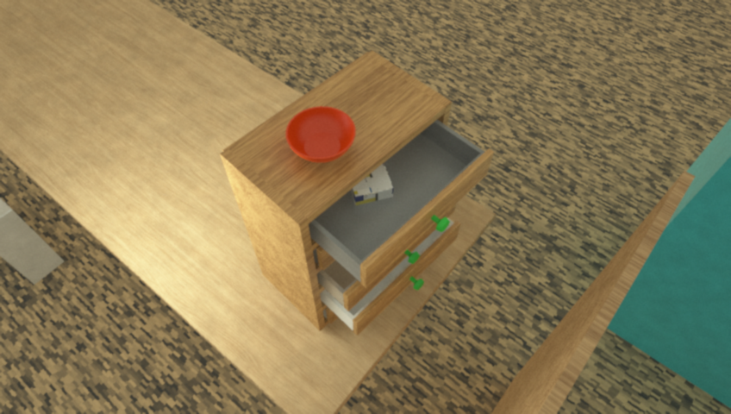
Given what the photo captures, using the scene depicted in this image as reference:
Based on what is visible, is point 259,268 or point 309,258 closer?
point 309,258

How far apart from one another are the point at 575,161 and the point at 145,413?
2.232 metres

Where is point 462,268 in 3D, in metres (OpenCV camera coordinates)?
(0.425, 0.270, 2.301)

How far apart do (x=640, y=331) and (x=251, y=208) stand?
170.9cm

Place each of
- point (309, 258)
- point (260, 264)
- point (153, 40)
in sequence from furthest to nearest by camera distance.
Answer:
point (153, 40), point (260, 264), point (309, 258)

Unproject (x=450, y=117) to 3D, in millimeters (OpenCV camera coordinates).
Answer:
(454, -477, 2804)

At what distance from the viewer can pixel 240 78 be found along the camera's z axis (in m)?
1.687

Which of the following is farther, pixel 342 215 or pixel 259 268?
pixel 259 268

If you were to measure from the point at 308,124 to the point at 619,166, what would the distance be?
2.180 metres

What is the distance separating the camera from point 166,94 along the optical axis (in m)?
1.648

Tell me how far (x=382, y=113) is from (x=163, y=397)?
158.0cm

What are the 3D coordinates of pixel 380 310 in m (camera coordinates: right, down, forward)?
(0.032, 0.218, 1.112)

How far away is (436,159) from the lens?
1018 millimetres

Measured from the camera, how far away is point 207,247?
1.340 metres

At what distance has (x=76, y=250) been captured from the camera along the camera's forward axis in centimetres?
234.8

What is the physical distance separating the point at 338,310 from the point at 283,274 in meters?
0.145

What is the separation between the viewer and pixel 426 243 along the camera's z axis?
122.2 cm

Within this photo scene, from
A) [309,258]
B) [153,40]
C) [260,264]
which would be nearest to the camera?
[309,258]

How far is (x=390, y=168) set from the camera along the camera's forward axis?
3.295 ft

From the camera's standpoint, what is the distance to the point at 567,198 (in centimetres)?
251.0

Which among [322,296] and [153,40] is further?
[153,40]

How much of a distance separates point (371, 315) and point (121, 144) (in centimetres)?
94.3

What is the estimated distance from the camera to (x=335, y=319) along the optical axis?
1212 mm
